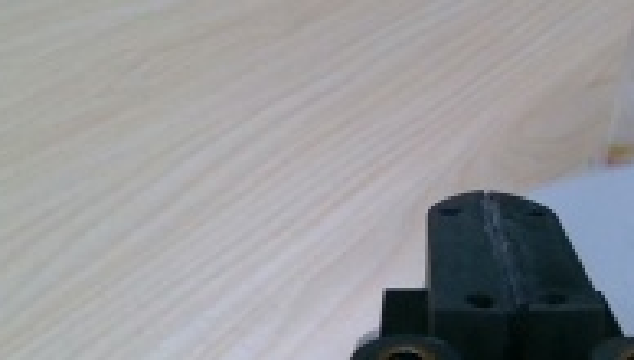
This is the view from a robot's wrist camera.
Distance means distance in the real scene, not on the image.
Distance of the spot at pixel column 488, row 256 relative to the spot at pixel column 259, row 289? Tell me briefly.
About 8.1 in.
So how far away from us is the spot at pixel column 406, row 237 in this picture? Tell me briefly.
12.3 in from the camera.
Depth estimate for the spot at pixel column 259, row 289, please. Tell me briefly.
11.5 in or so.
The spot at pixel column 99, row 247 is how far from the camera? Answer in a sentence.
I'd say 12.2 in.
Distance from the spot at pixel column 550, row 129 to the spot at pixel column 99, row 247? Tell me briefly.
Just about 8.9 in.
